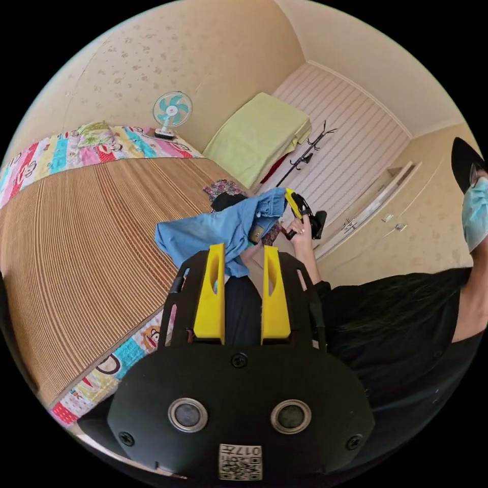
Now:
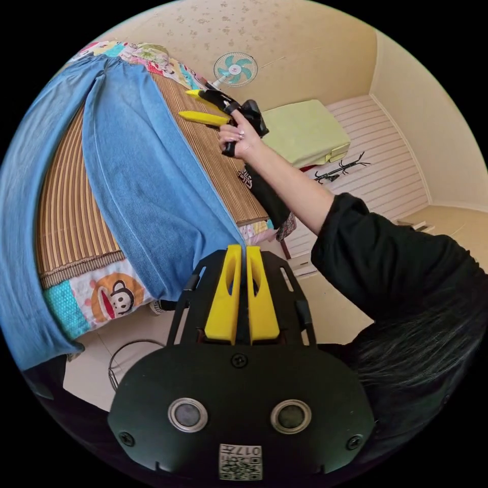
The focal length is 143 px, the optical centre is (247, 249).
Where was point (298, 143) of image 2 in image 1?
[261, 142]
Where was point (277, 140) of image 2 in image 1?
[242, 148]
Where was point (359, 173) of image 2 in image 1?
[330, 142]
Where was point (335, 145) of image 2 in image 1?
[296, 127]
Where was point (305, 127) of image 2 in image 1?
[260, 124]
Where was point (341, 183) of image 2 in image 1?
[318, 159]
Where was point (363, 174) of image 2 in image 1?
[334, 141]
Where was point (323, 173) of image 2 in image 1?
[297, 158]
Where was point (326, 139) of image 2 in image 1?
[285, 125]
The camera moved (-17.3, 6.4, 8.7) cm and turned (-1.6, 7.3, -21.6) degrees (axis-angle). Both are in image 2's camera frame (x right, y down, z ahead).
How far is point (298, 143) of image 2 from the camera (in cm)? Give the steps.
Match in image 1: (261, 142)
Lens distortion: too large to triangulate
Estimated depth: about 155.7 cm
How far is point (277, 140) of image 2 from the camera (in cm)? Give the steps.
Match in image 1: (242, 148)
Lens distortion: too large to triangulate
Estimated depth: about 162.1 cm
